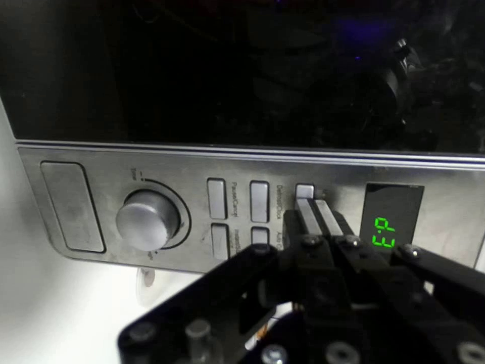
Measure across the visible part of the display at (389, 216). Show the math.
True size: about 2.4 cm
Edge pixels: (362, 212), (417, 220)
Apparent size = sqrt((417 - 362)^2 + (220 - 212)^2) = 56 px
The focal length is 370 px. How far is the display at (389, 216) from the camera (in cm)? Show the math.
Depth = focal length * true size / apparent size = 370 * 2.4 / 56 = 15.9 cm
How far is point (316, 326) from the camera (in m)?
0.079
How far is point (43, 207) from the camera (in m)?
0.214
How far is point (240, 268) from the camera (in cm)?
11.4
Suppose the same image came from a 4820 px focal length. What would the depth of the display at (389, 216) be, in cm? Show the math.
Depth = focal length * true size / apparent size = 4820 * 2.4 / 56 = 206.6 cm
